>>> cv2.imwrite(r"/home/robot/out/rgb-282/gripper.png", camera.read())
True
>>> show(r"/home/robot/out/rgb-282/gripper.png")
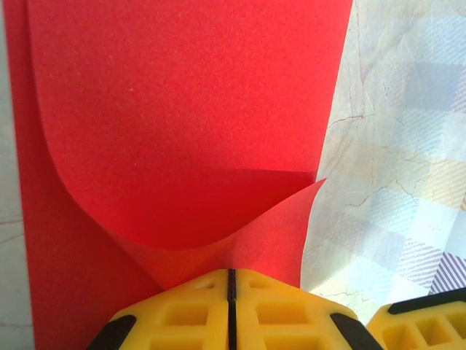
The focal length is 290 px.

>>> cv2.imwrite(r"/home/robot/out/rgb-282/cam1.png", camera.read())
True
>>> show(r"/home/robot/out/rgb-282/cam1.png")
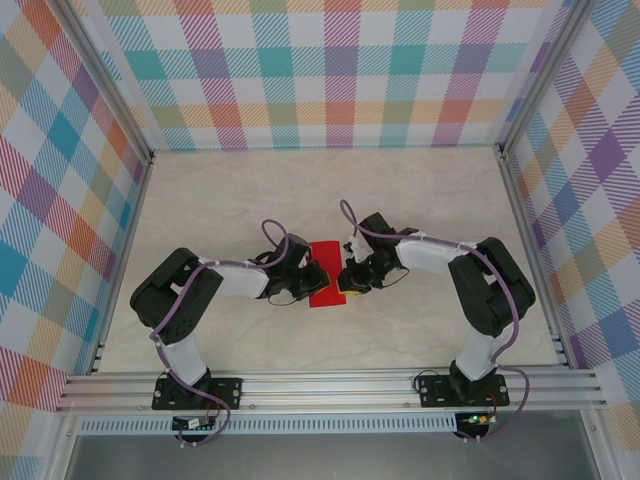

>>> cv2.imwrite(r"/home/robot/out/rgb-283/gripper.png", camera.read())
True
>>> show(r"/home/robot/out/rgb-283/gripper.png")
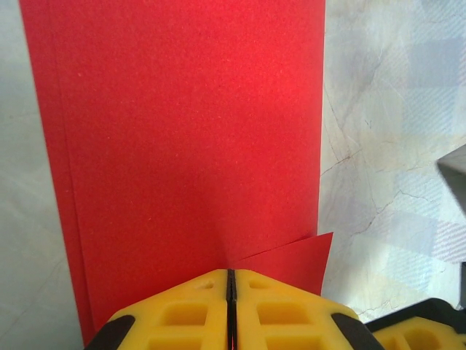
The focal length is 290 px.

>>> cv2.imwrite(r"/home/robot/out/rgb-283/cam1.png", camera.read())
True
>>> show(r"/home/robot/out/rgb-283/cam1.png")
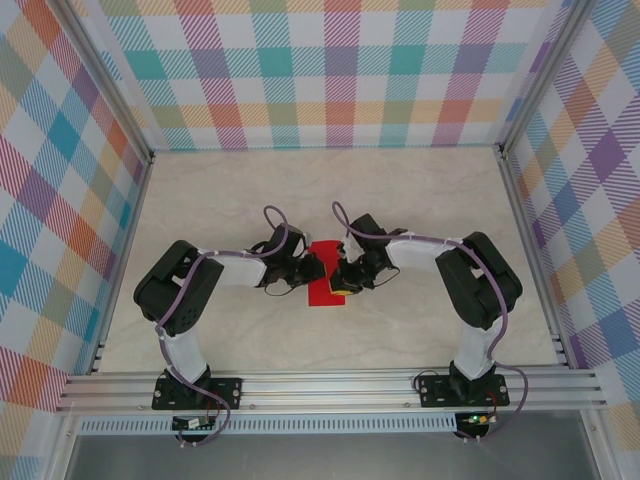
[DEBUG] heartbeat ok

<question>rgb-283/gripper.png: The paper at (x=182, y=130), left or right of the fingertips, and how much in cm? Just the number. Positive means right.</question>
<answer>-1.3</answer>
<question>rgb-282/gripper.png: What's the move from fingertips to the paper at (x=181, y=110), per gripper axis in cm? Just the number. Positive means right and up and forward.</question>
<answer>[-1.2, 5.7, -0.3]</answer>
